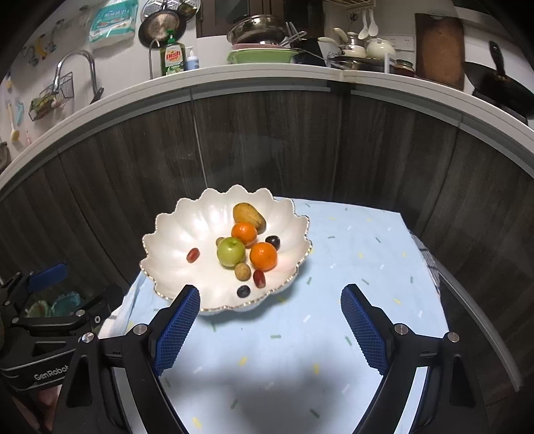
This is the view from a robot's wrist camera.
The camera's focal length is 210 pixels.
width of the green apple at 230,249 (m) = 0.047
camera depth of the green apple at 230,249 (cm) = 32.0
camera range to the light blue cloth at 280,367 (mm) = 221
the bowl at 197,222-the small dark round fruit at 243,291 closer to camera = small dark round fruit
